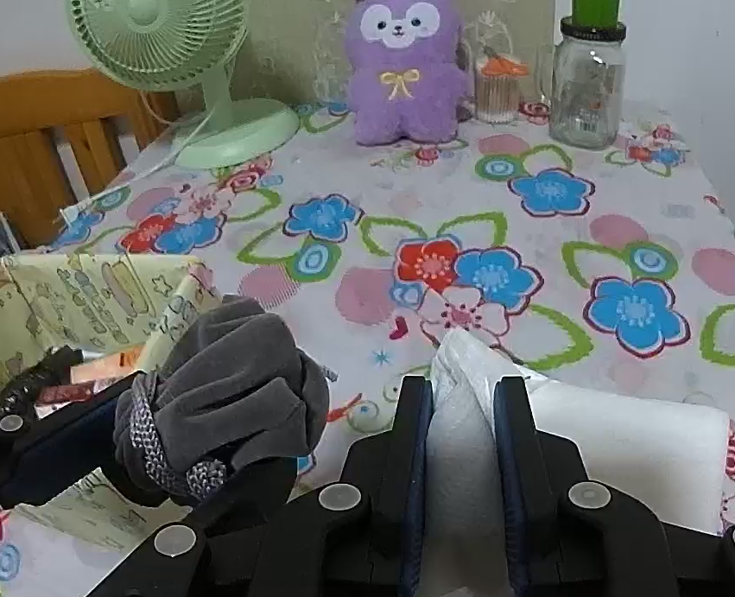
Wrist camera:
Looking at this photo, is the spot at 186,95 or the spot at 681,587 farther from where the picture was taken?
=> The spot at 186,95
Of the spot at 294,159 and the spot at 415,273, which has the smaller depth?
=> The spot at 415,273
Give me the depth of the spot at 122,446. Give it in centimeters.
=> 11.8 cm
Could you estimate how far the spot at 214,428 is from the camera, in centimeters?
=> 11.4 cm
